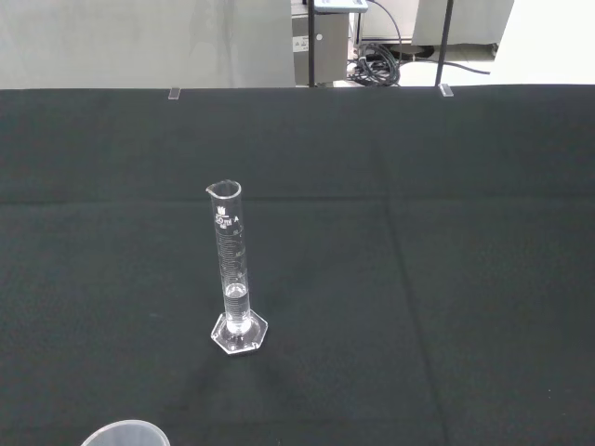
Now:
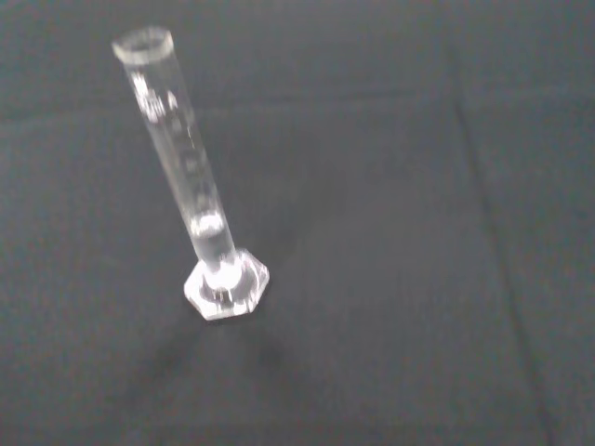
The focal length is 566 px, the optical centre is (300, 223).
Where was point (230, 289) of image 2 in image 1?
[242, 334]
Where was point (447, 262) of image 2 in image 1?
[383, 318]
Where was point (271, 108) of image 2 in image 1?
[257, 205]
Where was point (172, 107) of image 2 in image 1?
[235, 222]
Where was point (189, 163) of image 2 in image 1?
[237, 253]
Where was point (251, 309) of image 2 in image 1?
[257, 347]
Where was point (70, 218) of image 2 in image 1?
[117, 283]
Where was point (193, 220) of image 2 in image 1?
[228, 286]
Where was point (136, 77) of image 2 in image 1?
[218, 205]
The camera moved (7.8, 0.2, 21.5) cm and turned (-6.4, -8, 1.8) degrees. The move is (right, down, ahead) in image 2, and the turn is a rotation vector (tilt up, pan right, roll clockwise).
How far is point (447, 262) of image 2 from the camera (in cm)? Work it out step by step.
Same point in image 1: (383, 318)
Lens distortion: small
With the camera's turn undone = (383, 318) rotated by (6.4, 8, -1.8) degrees = (467, 252)
Parallax in x = 467 - 447 = 20 px
Pixels from centre = 467 - 300 = 167 px
Depth = (focal length * move right - pixels from centre * move ahead) / parallax = (566 * 7.8 - 167 * 21.5) / 20 = (4414.8 - 3590.5) / 20 = 824.3 / 20 = 41.2 cm
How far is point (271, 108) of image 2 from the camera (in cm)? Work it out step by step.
Same point in image 1: (257, 205)
Lens distortion: small
With the camera's turn undone = (257, 205) rotated by (6.4, 8, -1.8) degrees = (335, 141)
Parallax in x = 335 - 271 = 64 px
Pixels from centre = 335 - 300 = 35 px
Depth = (focal length * move right - pixels from centre * move ahead) / parallax = (566 * 7.8 - 35 * 21.5) / 64 = (4414.8 - 752.5) / 64 = 3662.3 / 64 = 57.2 cm
